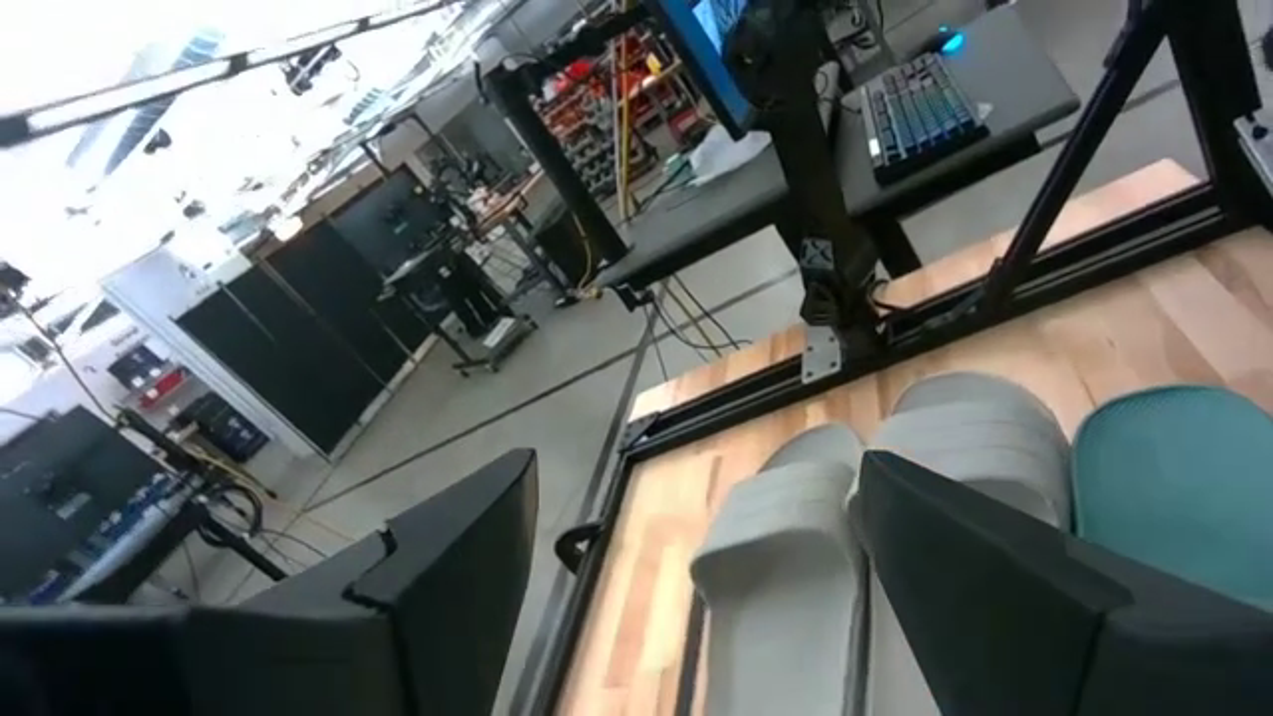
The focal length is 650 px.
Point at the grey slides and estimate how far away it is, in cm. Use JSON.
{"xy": [798, 537], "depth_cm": 35.7}
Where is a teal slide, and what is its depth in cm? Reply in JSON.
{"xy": [1174, 458], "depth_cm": 29.4}
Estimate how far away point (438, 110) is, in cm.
533.6
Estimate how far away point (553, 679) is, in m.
0.69
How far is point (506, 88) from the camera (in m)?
1.11
